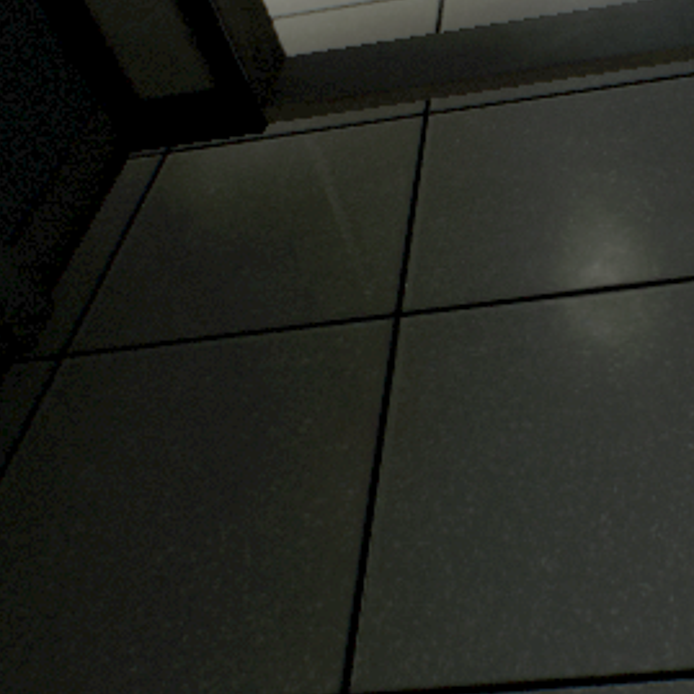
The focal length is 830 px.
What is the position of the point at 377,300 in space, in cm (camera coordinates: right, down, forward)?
(5, -7, 119)

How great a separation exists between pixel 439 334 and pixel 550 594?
396mm

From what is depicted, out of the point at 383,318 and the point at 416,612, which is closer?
the point at 416,612

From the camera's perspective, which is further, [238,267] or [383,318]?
[238,267]

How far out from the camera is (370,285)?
1.21 m

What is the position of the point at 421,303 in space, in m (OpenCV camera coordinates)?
(0.11, -0.06, 1.16)

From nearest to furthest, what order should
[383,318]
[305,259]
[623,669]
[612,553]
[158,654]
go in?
1. [623,669]
2. [612,553]
3. [158,654]
4. [383,318]
5. [305,259]

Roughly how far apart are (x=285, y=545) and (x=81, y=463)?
0.33 m

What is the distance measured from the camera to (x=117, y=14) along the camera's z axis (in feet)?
4.81

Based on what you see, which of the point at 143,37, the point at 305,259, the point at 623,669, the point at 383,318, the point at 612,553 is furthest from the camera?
the point at 143,37

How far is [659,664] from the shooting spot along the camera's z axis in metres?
0.74

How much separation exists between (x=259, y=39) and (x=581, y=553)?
1.17 meters

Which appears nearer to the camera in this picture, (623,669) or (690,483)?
(623,669)

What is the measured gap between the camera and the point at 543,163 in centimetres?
128

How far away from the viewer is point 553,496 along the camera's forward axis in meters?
0.89

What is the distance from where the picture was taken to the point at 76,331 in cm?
135

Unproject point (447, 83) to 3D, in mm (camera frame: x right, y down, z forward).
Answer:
(189, -485, 1473)

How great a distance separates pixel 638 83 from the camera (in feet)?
4.41

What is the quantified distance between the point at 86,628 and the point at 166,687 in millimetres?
132

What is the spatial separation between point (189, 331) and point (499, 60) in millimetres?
738

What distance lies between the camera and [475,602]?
0.85m

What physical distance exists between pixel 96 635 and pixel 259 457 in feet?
0.80

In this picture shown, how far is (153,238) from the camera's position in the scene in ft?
4.79
